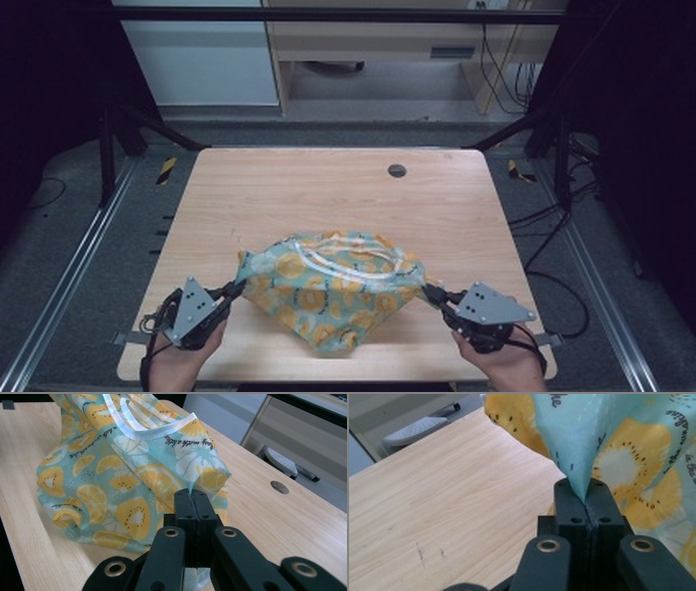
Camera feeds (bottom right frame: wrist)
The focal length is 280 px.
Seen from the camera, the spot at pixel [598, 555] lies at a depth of 81 mm.
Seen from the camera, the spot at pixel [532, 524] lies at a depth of 291 mm.
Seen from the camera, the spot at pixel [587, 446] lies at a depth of 96 mm.
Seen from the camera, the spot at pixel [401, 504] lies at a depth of 395 mm.
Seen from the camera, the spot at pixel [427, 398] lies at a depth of 1426 mm.
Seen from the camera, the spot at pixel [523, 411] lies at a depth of 103 mm.
